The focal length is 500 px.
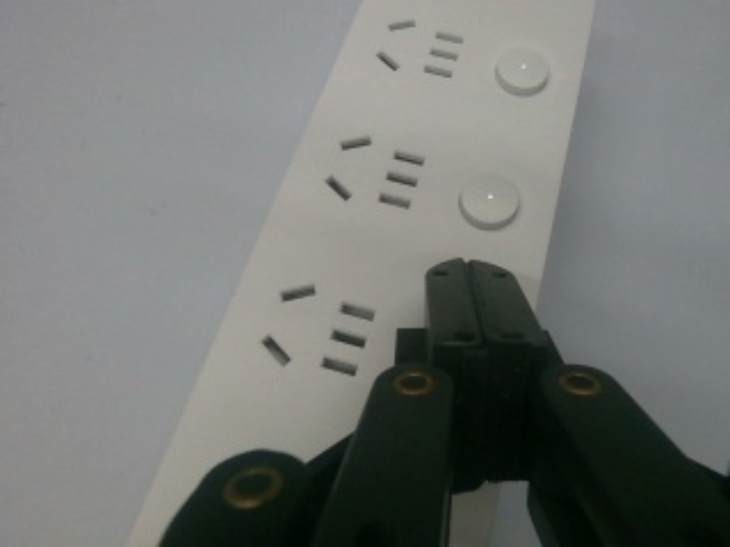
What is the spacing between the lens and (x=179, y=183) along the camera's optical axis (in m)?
0.16

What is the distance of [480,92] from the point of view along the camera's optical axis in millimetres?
131

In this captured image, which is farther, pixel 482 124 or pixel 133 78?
pixel 133 78

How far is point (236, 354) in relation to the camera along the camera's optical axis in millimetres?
110

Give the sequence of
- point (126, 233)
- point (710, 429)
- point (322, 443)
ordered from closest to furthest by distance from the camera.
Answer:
point (322, 443)
point (710, 429)
point (126, 233)

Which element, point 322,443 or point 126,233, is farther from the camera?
point 126,233

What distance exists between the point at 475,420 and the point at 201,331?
0.309ft

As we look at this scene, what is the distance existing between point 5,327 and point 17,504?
4.8cm

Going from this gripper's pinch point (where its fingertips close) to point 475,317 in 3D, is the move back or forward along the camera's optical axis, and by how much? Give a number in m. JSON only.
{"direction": "back", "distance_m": 0.034}

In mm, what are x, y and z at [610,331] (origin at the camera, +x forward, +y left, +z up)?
(135, -70, -17)

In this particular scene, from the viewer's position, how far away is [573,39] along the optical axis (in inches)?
5.35

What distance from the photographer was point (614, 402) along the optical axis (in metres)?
0.06

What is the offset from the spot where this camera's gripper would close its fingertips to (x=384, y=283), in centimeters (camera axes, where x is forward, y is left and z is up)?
(0.2, 1.5, 0.4)

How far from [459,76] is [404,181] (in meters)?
0.04

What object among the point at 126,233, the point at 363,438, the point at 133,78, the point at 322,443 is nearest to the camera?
the point at 363,438

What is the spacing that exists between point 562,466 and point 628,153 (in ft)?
0.43

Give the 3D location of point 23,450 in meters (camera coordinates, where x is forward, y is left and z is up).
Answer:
(0.135, 0.087, -0.045)

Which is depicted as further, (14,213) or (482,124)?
(14,213)

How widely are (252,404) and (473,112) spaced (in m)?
0.09

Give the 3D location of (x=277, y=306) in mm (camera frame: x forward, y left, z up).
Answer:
(113, 19, -7)

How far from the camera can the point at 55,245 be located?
15.6cm

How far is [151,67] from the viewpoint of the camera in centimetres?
18.0

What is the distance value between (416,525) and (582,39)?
0.14 metres

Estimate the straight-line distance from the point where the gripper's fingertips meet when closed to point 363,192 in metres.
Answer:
0.03

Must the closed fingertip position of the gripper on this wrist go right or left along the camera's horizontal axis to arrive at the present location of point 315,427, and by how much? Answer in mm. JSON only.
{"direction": "left", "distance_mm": 29}

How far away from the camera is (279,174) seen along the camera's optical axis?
0.530ft

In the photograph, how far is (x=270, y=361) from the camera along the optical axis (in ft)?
0.36
